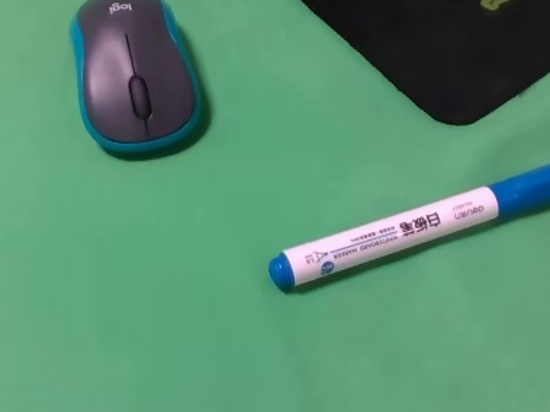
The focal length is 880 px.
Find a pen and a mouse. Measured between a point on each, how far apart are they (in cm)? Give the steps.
Pen: pixel (421, 224), depth: about 39.6 cm
Mouse: pixel (140, 71), depth: about 43.3 cm
Offset in the image plane: about 14.8 cm
Depth offset = 43.3 - 39.6 = 3.7 cm
Distance = sqrt(offset in the image plane^2 + depth offset^2) = sqrt(14.8^2 + 3.7^2) = 15.3 cm
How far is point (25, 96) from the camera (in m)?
0.466
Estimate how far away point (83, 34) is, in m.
0.445
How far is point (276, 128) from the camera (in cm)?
44.7
